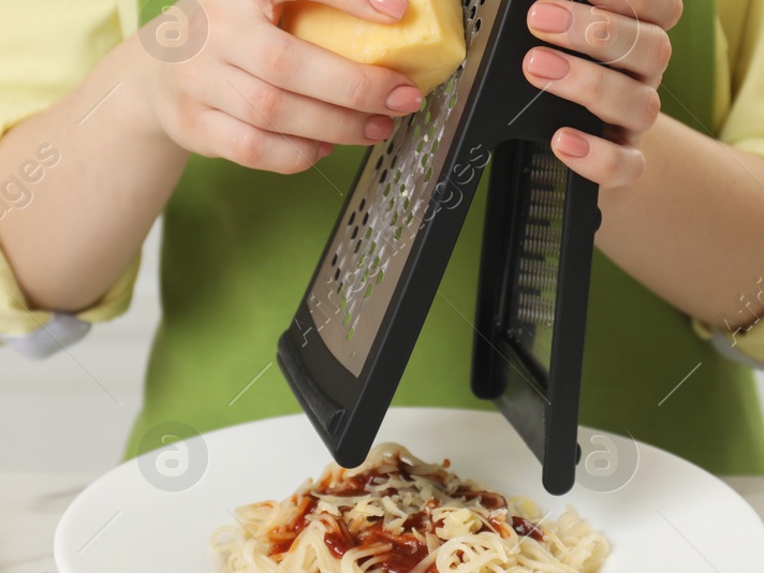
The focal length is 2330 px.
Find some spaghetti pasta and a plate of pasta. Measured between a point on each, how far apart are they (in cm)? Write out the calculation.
Spaghetti pasta: pixel (408, 554), depth ≈ 92.5 cm
Plate of pasta: pixel (411, 558), depth ≈ 92.4 cm
Difference across the image ≈ 0.2 cm
Depth difference = 92.5 - 92.4 = 0.1 cm
Straight-line distance = √(difference across the image² + depth difference²) = √(0.2² + 0.1²) = 0.2 cm
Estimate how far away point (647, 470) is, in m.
0.995
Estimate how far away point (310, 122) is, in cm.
90.2
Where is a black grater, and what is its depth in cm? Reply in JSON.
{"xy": [447, 169], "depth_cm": 84.1}
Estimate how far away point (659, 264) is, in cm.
107.9
